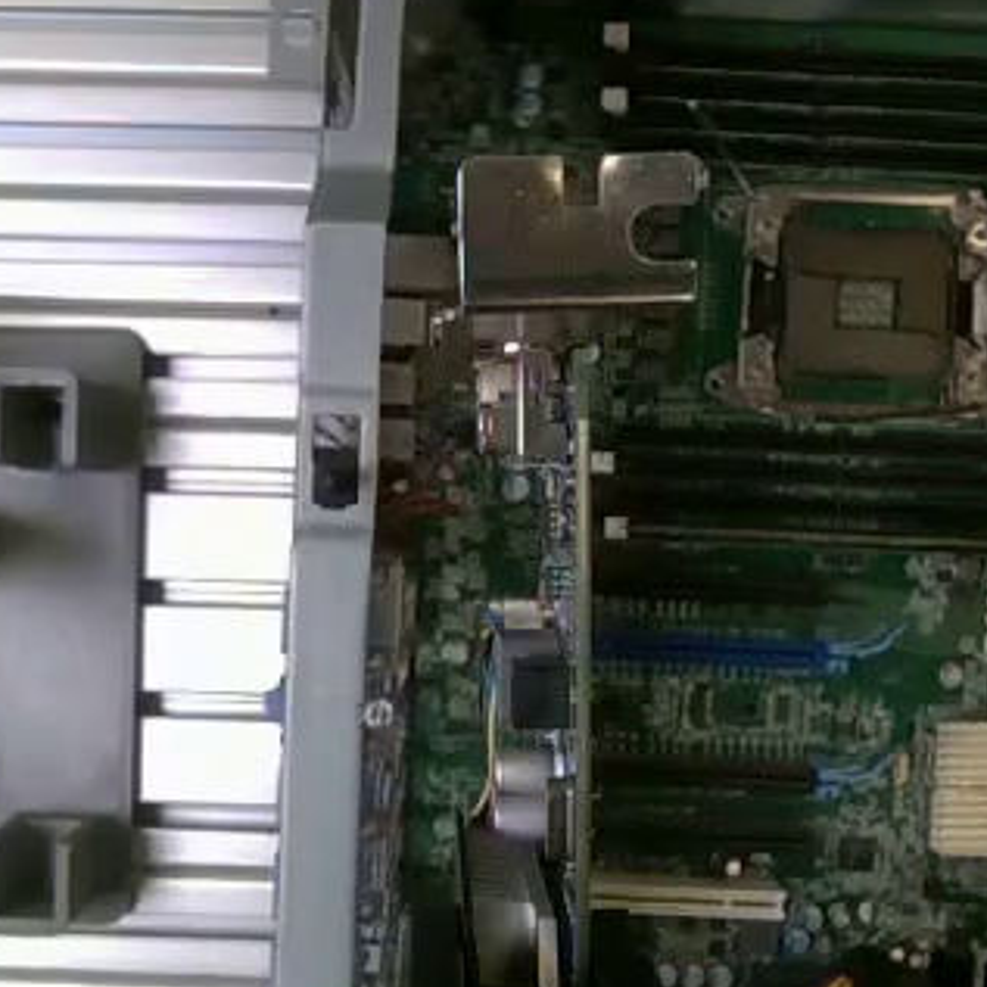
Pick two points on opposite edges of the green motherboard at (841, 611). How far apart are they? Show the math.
Physical size ≈ 30.2 cm
Edges: (835, 953), (853, 32)
Apparent size = √((853 - 835)² + (953 - 32)²) = 921 px
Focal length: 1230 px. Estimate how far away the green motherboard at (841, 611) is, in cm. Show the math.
Depth = focal length · physical size / apparent size = 1230 · 30.2 / 921 = 40.3 cm
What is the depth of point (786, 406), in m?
0.400
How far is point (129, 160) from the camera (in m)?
0.427
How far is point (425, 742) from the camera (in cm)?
40.9
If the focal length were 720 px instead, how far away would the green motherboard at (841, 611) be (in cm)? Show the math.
Depth = focal length · physical size / apparent size = 720 · 30.2 / 921 = 23.6 cm
